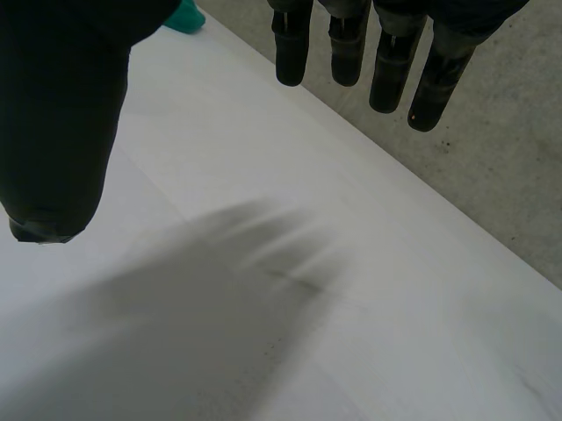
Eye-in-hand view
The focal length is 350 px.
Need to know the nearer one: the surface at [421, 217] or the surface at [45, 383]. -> The surface at [45, 383].
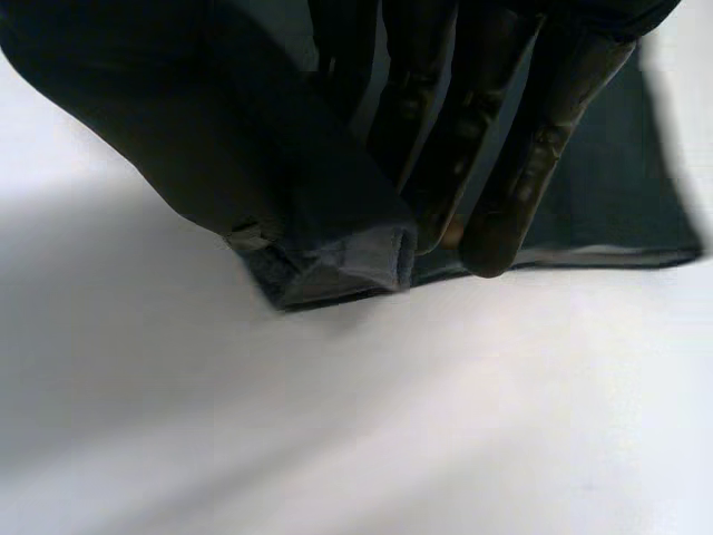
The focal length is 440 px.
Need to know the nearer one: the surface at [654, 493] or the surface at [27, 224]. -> The surface at [27, 224].
